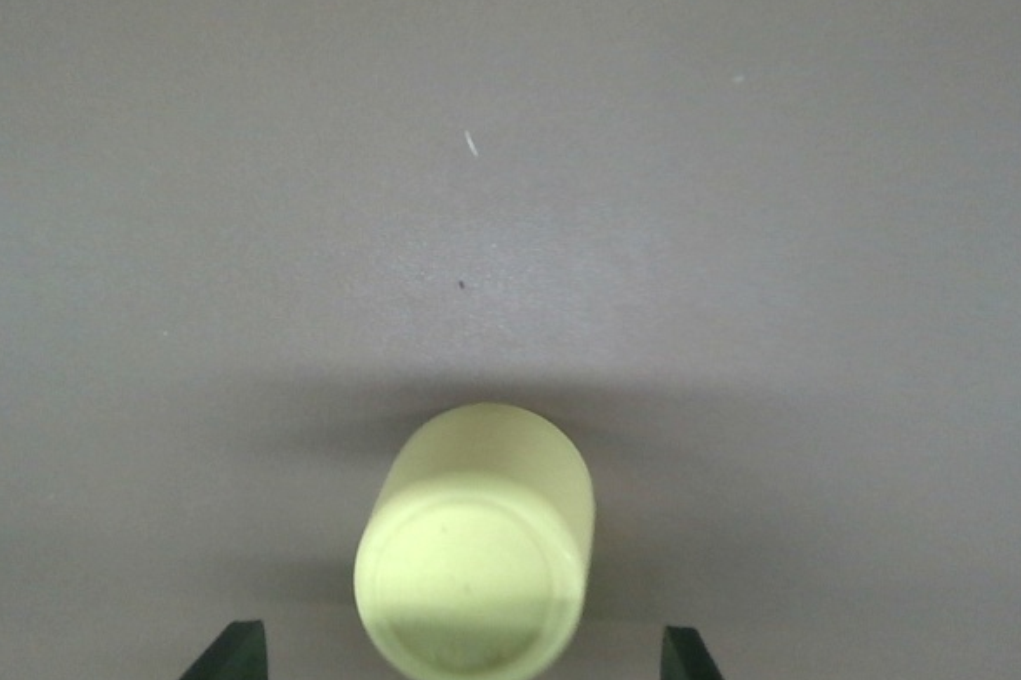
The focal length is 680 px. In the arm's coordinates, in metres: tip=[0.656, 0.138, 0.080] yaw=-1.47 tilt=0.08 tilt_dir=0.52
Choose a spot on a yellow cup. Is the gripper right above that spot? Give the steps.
Yellow cup: at (470, 576)
Going straight down, the gripper lands at: (471, 642)
Error right in the image ≈ 0.001 m
Error up in the image ≈ 0.017 m
Image right, in the arm's axes = (cos(yaw), sin(yaw)) = (cos(-1.47), sin(-1.47)) = (0.101, -0.995)
Image up, in the arm's axes = (-sin(yaw), cos(yaw)) = (0.995, 0.101)
Move = error right × image right + error up × image up = 0.001 × (0.101, -0.995) + 0.017 × (0.995, 0.101) = (0.017, 0.001) m
Target = tip + move = (0.656, 0.138) + (0.017, 0.001) = (0.673, 0.139) m
Distance to move = √(0.017² + 0.001²) = 0.017 m
Lined up (within 0.02 m)? 0.017 < 0.02, so yes
